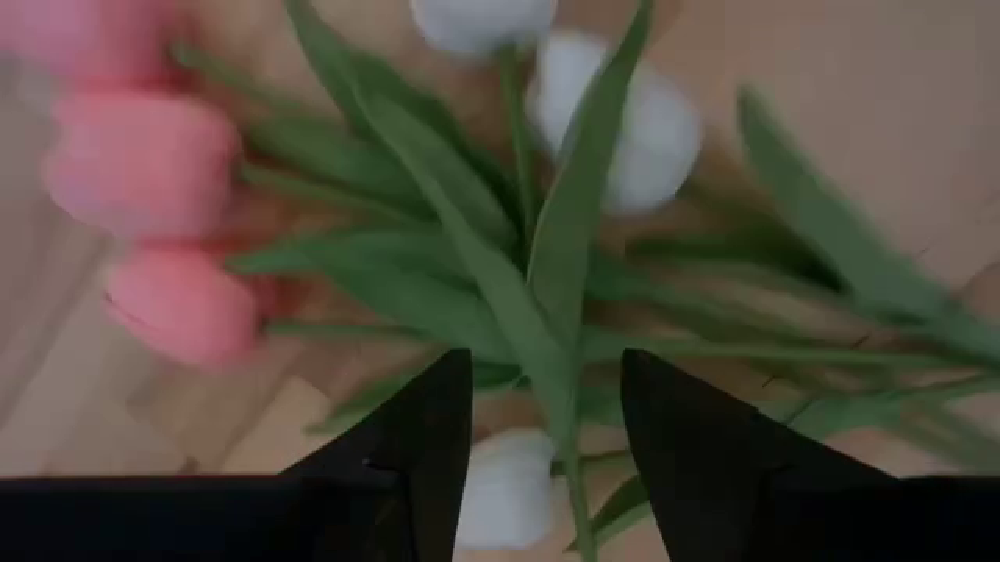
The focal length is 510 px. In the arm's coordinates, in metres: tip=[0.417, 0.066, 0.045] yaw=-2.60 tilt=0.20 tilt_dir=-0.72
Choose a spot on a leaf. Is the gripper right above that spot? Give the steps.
Leaf: at (894, 291)
Where the gripper would land: (547, 344)
Error right in the picture ≈ 0.090 m
Error up in the picture ≈ 0.014 m
Picture right, in the arm's axes = (cos(yaw), sin(yaw)) = (cos(-2.60), sin(-2.60)) = (-0.857, -0.516)
Picture up, in the arm's axes = (-sin(yaw), cos(yaw)) = (0.516, -0.857)
Move = error right × picture right + error up × picture up = 0.090 × (-0.857, -0.516) + 0.014 × (0.516, -0.857) = (-0.070, -0.058) m
New position = tip + move = (0.417, 0.066) + (-0.070, -0.058) = (0.347, 0.008) m
Length of the move = √((-0.070)² + (-0.058)²) = 0.091 m
Lined up (within 0.02 m)? 0.091 ≥ 0.02, so no
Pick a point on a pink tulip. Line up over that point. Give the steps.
Pink tulip: at (147, 147)
Where the gripper would land: (547, 344)
Error right in the picture ≈ -0.099 m
Error up in the picture ≈ 0.050 m
Picture right, in the arm's axes = (cos(yaw), sin(yaw)) = (cos(-2.60), sin(-2.60)) = (-0.857, -0.516)
Picture up, in the arm's axes = (-sin(yaw), cos(yaw)) = (0.516, -0.857)
Move = error right × picture right + error up × picture up = -0.099 × (-0.857, -0.516) + 0.050 × (0.516, -0.857) = (0.111, 0.008) m
New position = tip + move = (0.417, 0.066) + (0.111, 0.008) = (0.528, 0.074) m
Length of the move = √(0.111² + 0.008²) = 0.111 m
Lined up before moving (within 0.02 m)? 0.111 ≥ 0.02, so no
